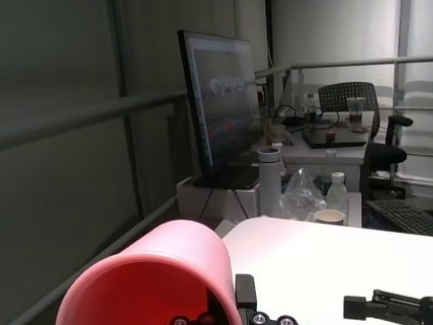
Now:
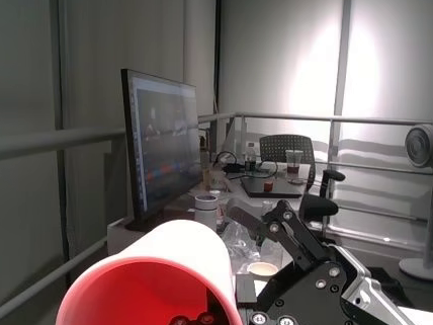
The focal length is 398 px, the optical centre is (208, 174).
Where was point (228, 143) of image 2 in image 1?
[285, 96]
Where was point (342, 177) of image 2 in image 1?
[410, 122]
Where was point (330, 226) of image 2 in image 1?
[398, 174]
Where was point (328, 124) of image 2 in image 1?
[392, 66]
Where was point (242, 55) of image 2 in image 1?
[294, 3]
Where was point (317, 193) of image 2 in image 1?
[382, 141]
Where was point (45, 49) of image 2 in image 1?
[103, 20]
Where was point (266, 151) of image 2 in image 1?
[326, 101]
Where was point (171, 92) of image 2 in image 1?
[227, 50]
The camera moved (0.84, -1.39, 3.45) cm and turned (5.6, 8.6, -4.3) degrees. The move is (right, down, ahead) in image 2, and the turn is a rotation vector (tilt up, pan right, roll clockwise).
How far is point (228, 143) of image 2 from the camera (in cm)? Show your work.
In image 1: (285, 96)
Lens distortion: small
Corrected for the turn = (285, 96) rotated by (-5.6, -8.6, 4.3) degrees = (228, 140)
Parallax in y = 140 - 143 = -3 px, too small to triangulate
Depth ≈ 308.0 cm
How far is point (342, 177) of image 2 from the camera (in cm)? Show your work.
In image 1: (410, 122)
Lens distortion: small
Corrected for the turn = (410, 122) rotated by (-5.6, -8.6, 4.3) degrees = (340, 175)
Parallax in x = 340 - 342 = -2 px, too small to triangulate
Depth ≈ 268.9 cm
